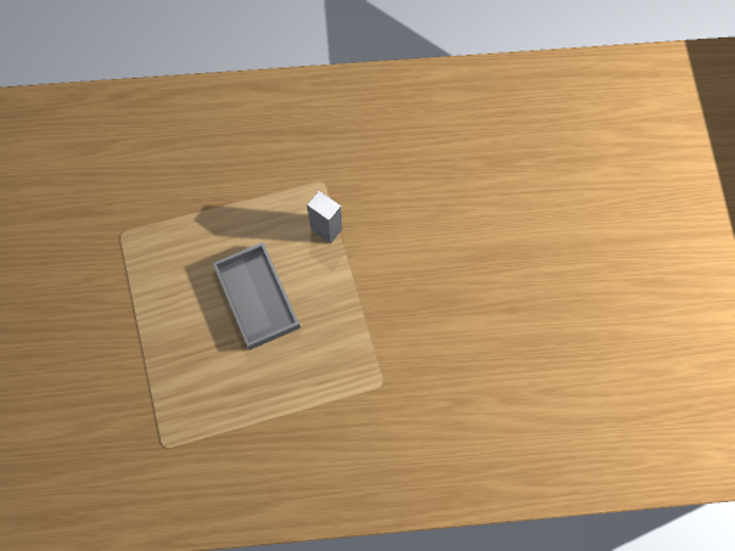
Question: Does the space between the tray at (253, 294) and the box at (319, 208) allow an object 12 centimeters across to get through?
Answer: No

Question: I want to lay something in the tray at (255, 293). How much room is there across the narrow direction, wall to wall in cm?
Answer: Approx. 7 centimeters

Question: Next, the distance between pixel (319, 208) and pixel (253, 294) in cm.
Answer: Approx. 18 centimeters

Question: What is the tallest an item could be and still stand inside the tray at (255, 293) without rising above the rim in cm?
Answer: Approx. 2 centimeters

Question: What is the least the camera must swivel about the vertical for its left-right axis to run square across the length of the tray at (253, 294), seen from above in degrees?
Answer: Approx. 27°

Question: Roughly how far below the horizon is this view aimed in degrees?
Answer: Approx. 72°

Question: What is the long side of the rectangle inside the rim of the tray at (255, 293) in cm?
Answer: Approx. 13 centimeters

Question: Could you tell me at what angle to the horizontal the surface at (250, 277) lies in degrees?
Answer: Approx. 0°

